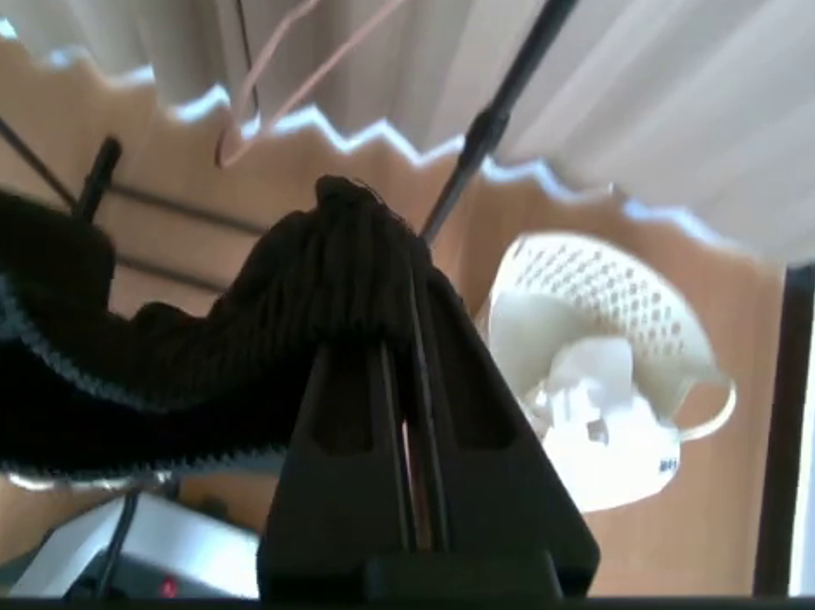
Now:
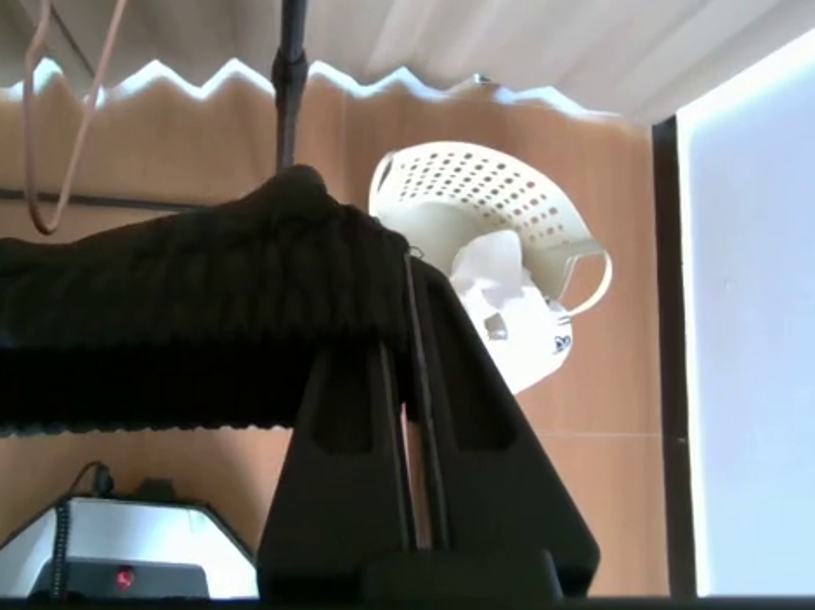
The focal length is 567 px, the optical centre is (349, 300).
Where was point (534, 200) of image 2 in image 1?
[656, 313]
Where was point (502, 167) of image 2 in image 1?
[629, 273]
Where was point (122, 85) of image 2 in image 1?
[278, 123]
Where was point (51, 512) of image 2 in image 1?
[120, 499]
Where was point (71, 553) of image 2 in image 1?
[127, 547]
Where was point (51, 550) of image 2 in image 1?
[109, 537]
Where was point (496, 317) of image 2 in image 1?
[600, 422]
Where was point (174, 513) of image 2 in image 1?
[225, 535]
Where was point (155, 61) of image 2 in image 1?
[312, 105]
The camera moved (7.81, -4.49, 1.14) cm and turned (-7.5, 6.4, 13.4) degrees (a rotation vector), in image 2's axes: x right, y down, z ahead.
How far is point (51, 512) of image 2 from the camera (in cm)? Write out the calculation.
Match in image 1: (120, 499)
Lens distortion: small
Without the rotation = (120, 499) rotated by (7.5, -6.4, -13.4) degrees = (100, 481)
Disparity in x = 100 - 51 = 49 px
Pixels from centre = 100 - 349 = -249 px
Depth = (focal length * move right - pixels from centre * move ahead) / disparity = (567 * 7.81 - (-249) * 1.14) / 49 = (4428.27 - (-283.86)) / 49 = 4712.13 / 49 = 96.2 cm
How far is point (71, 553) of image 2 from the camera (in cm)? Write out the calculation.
Match in image 1: (127, 547)
Lens distortion: small
Without the rotation = (127, 547) rotated by (7.5, -6.4, -13.4) degrees = (121, 523)
Disparity in x = 121 - 71 = 50 px
Pixels from centre = 121 - 349 = -228 px
Depth = (focal length * move right - pixels from centre * move ahead) / disparity = (567 * 7.81 - (-228) * 1.14) / 50 = (4428.27 - (-259.92)) / 50 = 4688.19 / 50 = 93.8 cm
